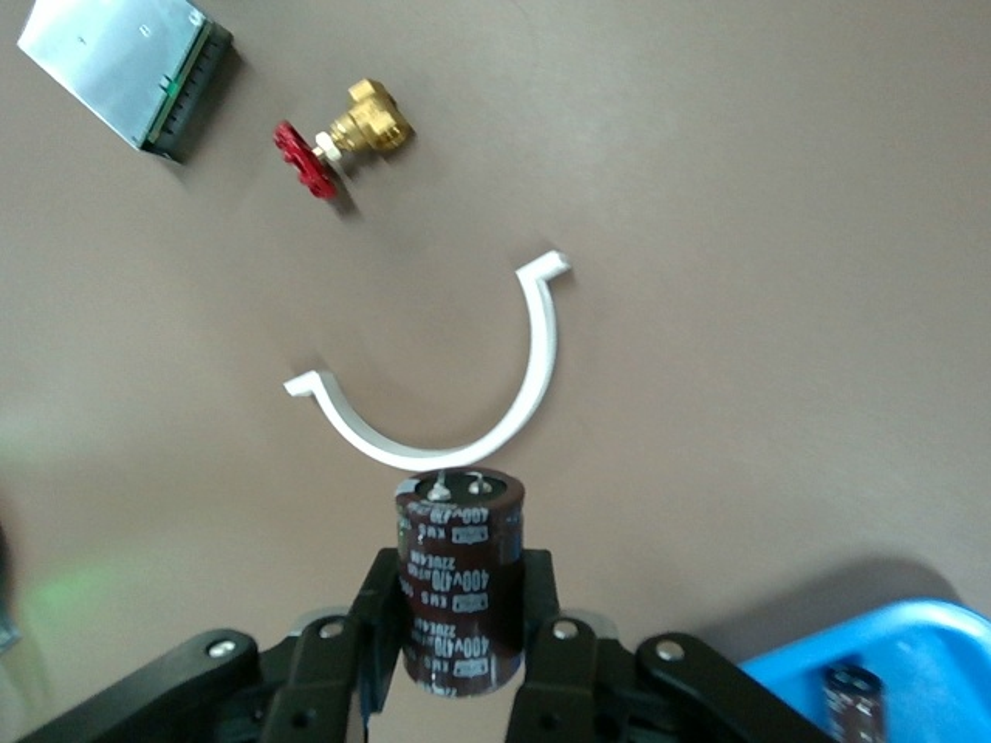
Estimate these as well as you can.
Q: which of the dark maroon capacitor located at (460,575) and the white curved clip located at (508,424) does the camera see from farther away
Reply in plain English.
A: From the camera's viewpoint, the farther of the dark maroon capacitor located at (460,575) and the white curved clip located at (508,424) is the white curved clip.
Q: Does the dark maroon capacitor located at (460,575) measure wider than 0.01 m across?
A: yes
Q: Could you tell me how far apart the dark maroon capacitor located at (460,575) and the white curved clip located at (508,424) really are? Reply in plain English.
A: From the dark maroon capacitor located at (460,575) to the white curved clip located at (508,424) it is 0.222 m.
